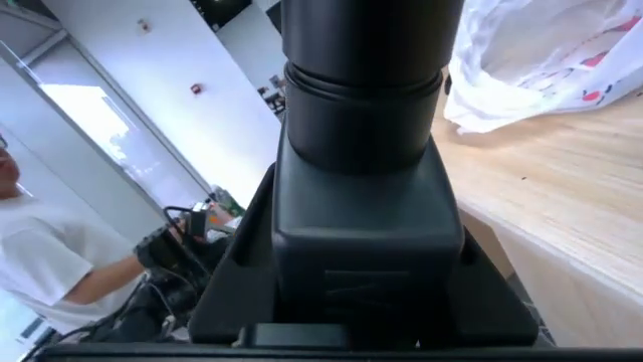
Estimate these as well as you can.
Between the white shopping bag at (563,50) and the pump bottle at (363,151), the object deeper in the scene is the white shopping bag.
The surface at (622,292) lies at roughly 0.21 m from the camera.
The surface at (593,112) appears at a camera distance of 0.36 m.
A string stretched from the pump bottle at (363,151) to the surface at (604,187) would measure 0.31 m.
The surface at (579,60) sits 0.44 m from the camera.
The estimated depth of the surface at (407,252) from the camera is 0.06 m.
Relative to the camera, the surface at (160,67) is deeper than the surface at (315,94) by 3.13 m.
